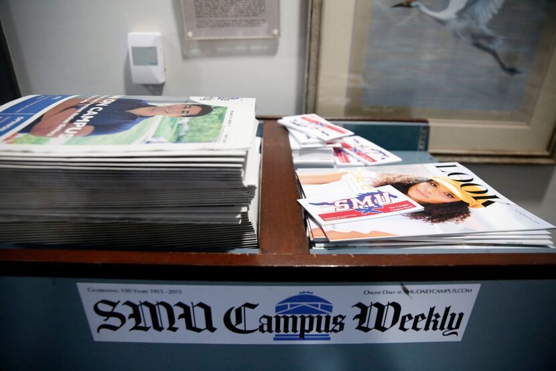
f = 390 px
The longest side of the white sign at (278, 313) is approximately 43 cm.
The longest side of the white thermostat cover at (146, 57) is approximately 11 cm.
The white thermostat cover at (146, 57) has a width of 7 cm.
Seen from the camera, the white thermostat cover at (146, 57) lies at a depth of 79 cm.
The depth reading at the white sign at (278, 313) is 44 cm.
